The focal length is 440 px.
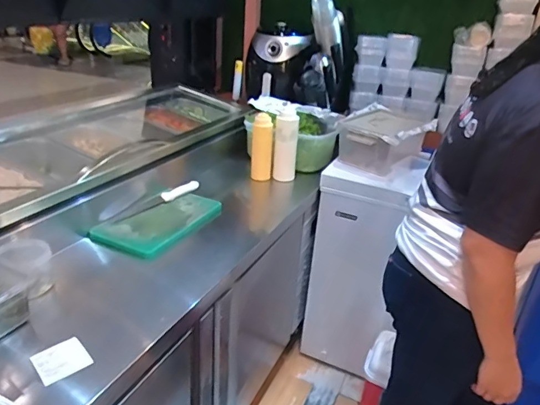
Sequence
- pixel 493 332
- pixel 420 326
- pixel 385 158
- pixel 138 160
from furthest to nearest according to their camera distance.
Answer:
pixel 385 158
pixel 138 160
pixel 420 326
pixel 493 332

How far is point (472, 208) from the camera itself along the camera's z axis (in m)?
0.836

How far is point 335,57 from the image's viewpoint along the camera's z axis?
1793mm

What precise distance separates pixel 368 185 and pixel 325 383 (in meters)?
0.872

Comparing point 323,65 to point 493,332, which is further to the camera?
point 323,65

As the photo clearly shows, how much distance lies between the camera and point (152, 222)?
3.906 ft

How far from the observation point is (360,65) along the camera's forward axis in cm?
187.8

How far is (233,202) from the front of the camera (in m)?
1.985

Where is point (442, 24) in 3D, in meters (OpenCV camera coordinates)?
(0.730, -0.750, 1.843)

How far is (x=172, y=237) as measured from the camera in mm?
1142

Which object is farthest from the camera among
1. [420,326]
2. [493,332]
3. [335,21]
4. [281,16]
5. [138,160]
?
[281,16]

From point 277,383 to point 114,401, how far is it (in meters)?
1.124

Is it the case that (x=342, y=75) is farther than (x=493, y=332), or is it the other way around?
(x=342, y=75)

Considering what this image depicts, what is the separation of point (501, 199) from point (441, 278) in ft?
0.720

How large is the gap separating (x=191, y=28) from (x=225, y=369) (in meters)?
1.452

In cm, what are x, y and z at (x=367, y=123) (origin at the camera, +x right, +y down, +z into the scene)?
(36.5, -29.5, 162.6)

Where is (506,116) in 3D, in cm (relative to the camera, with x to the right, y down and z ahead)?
(42.1, -15.3, 77.7)

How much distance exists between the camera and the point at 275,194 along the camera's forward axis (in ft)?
5.191

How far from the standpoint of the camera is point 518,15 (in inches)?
62.23

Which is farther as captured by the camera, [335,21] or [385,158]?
[335,21]

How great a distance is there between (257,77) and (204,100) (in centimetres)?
36.9

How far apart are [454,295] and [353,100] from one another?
123.6 cm

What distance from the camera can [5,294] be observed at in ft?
2.510
